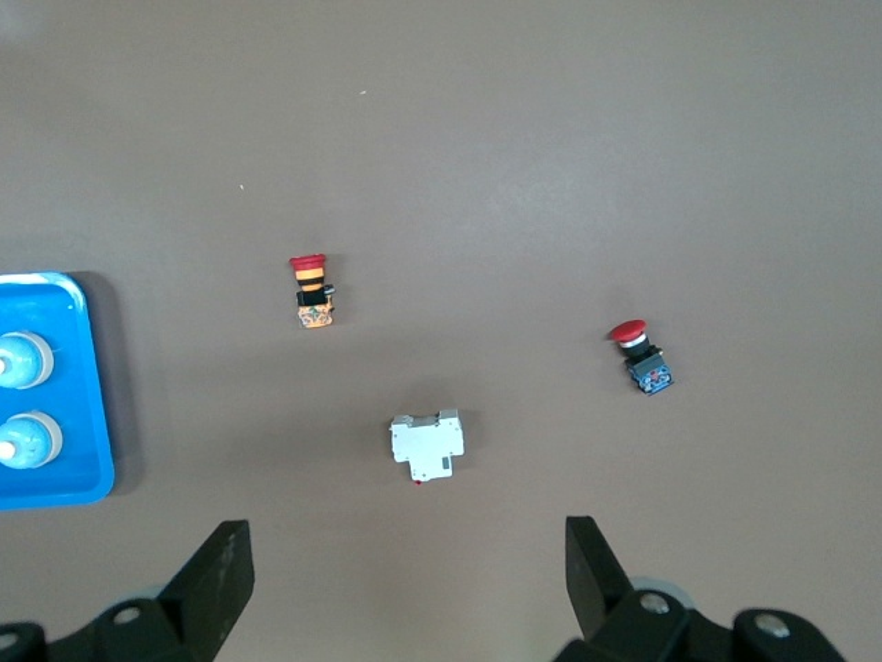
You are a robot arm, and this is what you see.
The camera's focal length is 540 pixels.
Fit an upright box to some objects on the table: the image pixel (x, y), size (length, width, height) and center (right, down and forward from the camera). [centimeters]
blue black toy figure: [645, 363]; [8.1, 3.9, 3.0]; [21.8, 2.7, 58.3] cm

